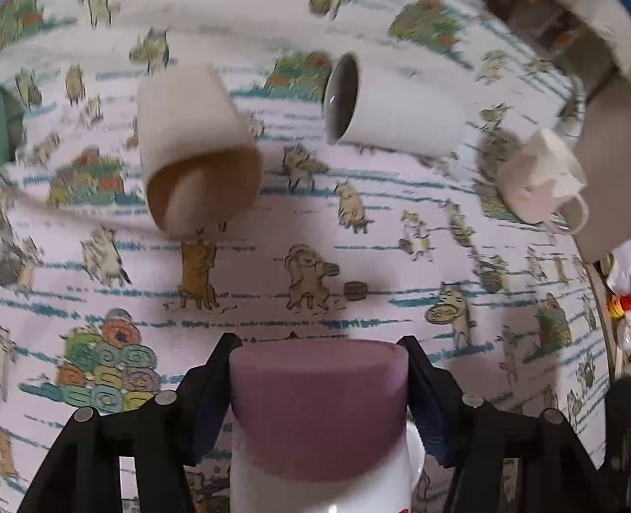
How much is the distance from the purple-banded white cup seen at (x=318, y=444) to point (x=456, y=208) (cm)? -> 25.0 centimetres
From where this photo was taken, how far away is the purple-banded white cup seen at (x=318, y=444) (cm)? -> 7.1 centimetres
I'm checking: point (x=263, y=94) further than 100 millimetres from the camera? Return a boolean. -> true
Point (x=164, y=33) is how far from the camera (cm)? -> 18.2 centimetres
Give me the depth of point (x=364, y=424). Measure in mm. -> 74 millimetres
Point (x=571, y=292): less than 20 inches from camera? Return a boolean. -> true
